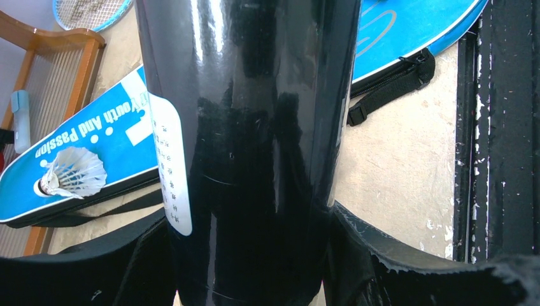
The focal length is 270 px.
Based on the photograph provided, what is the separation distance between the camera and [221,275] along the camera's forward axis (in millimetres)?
85

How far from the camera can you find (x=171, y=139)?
7.2 cm

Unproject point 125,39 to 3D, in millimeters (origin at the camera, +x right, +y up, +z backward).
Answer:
(-249, 194, -455)

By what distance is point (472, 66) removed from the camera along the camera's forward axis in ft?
0.853

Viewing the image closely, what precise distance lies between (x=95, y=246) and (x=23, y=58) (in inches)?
25.00

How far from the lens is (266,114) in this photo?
65 millimetres

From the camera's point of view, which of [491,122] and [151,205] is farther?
[151,205]

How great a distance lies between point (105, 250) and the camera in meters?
0.076

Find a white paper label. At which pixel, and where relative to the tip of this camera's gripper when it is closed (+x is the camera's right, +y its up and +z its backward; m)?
[169,166], offset (-0.022, 0.022, 0.071)

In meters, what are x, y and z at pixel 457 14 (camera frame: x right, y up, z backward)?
(0.175, 0.134, -0.257)

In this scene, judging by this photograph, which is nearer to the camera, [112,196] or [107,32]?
[112,196]

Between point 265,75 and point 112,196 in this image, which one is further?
point 112,196

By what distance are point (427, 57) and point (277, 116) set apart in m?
0.257

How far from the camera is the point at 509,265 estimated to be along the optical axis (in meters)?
0.039

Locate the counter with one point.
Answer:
[394, 159]

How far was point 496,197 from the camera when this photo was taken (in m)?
0.228

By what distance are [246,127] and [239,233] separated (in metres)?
0.032

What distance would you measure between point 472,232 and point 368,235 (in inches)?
7.60

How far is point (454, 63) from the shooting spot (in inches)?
10.52

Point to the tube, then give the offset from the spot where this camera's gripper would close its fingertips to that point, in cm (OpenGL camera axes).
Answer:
(255,127), offset (0.3, 3.2, 8.2)
